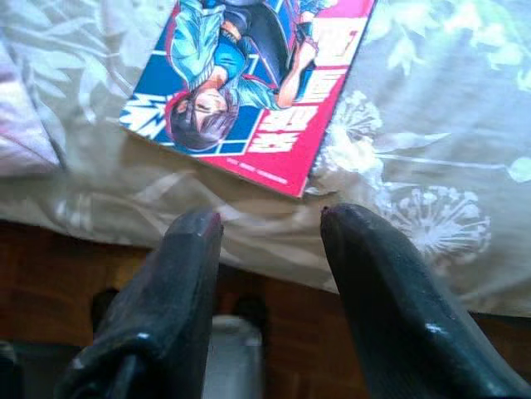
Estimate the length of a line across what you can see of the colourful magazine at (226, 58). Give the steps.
Actual size ≈ 14.4 cm
Edges: (161, 33), (336, 100)
Apparent size = sqrt((336 - 161)^2 + (100 - 33)^2) = 187 px
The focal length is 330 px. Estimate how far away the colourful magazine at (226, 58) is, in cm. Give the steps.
Depth = focal length * actual size / apparent size = 330 * 14.4 / 187 = 25.4 cm
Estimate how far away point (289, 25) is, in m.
0.262
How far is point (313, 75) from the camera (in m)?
0.259
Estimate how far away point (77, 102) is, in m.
0.268
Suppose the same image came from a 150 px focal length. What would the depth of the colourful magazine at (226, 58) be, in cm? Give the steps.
Depth = focal length * actual size / apparent size = 150 * 14.4 / 187 = 11.6 cm
